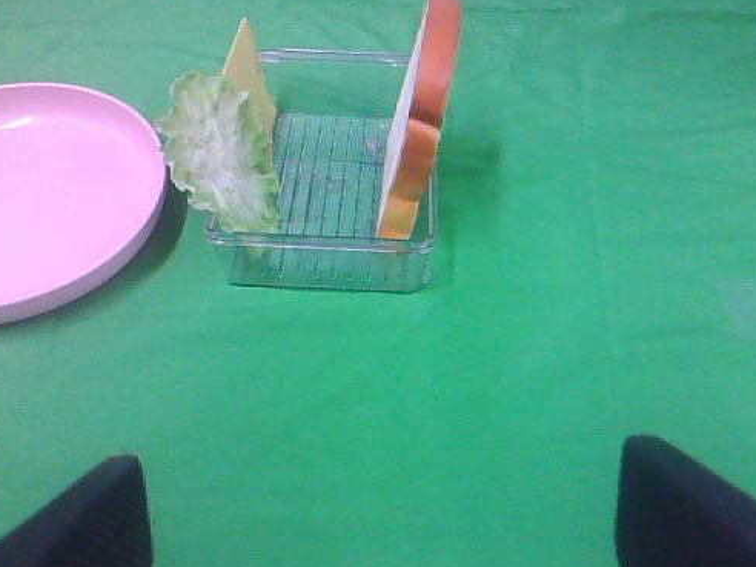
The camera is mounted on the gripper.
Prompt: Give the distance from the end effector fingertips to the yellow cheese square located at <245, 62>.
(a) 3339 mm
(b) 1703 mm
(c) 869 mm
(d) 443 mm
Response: d

